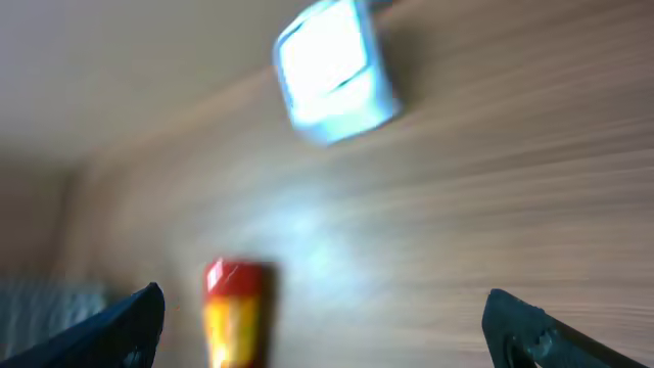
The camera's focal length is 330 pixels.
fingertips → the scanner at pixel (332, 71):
28.9 cm.
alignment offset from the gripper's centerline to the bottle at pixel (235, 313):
Left: 10.3 cm, down: 22.3 cm.
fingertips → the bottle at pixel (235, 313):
32.5 cm.
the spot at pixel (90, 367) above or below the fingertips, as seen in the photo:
Below.
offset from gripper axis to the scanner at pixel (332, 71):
Right: 0.7 cm, up: 3.4 cm.
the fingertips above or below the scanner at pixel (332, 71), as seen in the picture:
Below.
